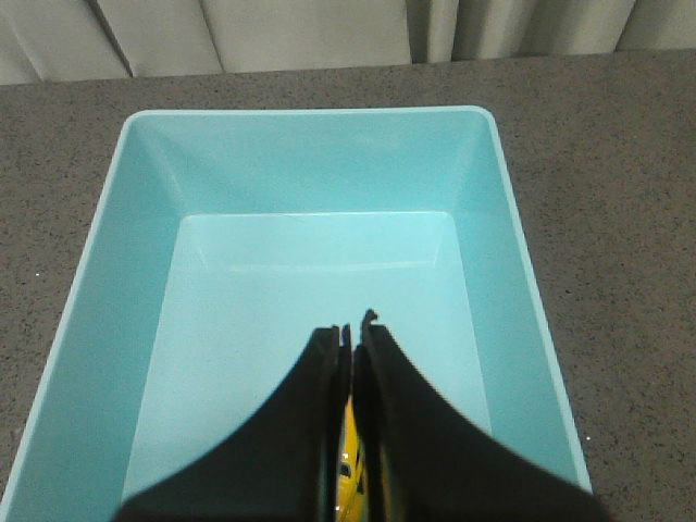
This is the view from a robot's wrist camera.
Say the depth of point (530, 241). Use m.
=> 0.420
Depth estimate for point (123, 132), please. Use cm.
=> 34.2
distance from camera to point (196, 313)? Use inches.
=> 14.9
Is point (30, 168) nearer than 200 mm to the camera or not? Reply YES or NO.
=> NO
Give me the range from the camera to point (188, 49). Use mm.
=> 510
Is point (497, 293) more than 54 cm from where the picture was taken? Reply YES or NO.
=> NO
